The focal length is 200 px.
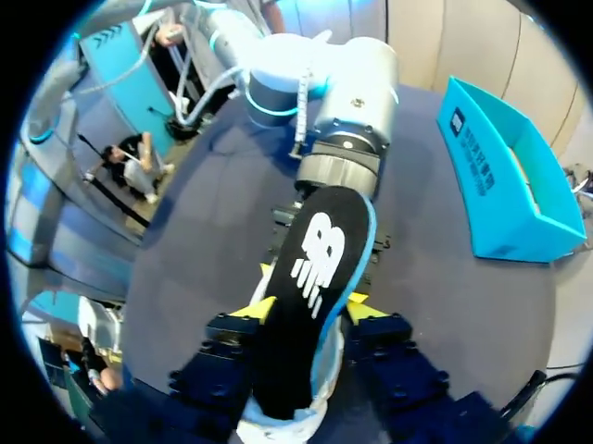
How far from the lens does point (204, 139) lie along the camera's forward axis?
0.44 m

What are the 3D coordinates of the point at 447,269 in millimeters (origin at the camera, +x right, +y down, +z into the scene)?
(199, 61, 227)

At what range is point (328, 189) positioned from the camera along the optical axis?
12.9 centimetres

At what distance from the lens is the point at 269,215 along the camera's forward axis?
302mm

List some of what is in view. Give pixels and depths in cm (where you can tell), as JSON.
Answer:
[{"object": "pale sneaker", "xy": [278, 425]}, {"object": "insole", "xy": [311, 267], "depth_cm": 11.3}]

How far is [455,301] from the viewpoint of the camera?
0.20 meters

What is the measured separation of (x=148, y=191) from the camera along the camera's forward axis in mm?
1426

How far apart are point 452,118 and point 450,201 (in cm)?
19.5

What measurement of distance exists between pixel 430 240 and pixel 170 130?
266.6 centimetres

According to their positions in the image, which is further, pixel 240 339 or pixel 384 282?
pixel 384 282

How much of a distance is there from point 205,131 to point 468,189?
0.65m

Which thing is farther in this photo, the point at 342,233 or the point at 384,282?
the point at 384,282

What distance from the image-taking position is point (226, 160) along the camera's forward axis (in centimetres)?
37.9

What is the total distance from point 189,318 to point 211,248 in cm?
12.4

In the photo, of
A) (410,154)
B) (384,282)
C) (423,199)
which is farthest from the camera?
(410,154)

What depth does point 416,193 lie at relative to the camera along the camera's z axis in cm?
28.7

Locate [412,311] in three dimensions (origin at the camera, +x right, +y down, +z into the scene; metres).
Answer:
(0.135, 0.110, 0.213)

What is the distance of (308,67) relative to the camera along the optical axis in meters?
0.17
